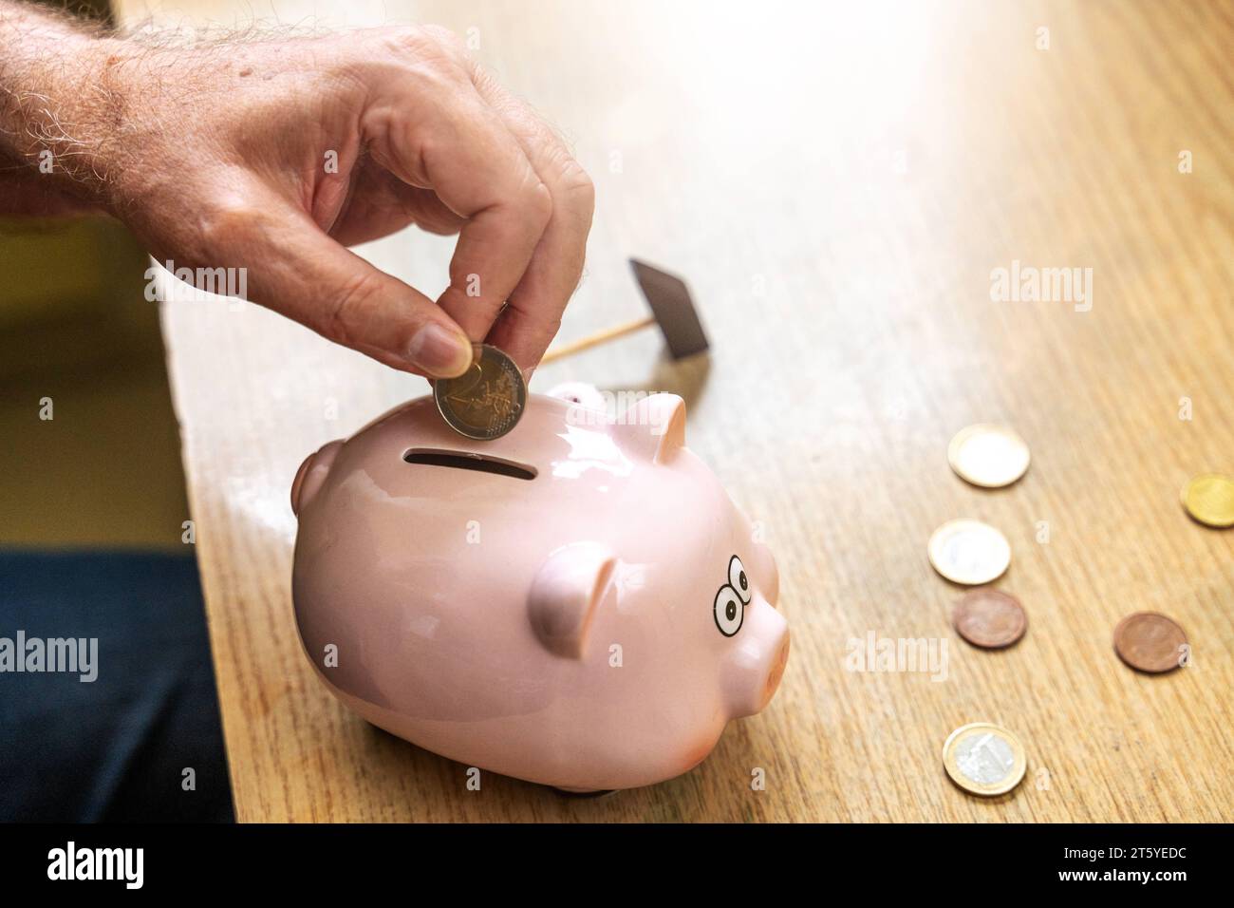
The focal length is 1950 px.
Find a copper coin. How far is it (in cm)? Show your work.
Pixel: (990, 617)
Edges: (954, 612), (1027, 625)
Size in pixels = √((1027 − 954)² + (625 − 612)²) = 74 px
Physical size ≈ 2.1 cm
Distance = focal length × physical size / size in pixels = 1950 × 2.1 / 74 = 55.3 cm
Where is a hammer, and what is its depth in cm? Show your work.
Pixel: (662, 315)
Edges: (541, 360), (694, 304)
Size in pixels = √((694 − 541)² + (360 − 304)²) = 163 px
Physical size ≈ 5.3 cm
Distance = focal length × physical size / size in pixels = 1950 × 5.3 / 163 = 63.4 cm
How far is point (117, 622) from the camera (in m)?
0.575
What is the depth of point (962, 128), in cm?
72.2
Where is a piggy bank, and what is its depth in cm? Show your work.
Pixel: (535, 591)
Edges: (299, 535), (788, 650)
Size in pixels = √((788 − 299)² + (650 − 535)²) = 502 px
Physical size ≈ 12.4 cm
Distance = focal length × physical size / size in pixels = 1950 × 12.4 / 502 = 48.2 cm
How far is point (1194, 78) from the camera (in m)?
0.726
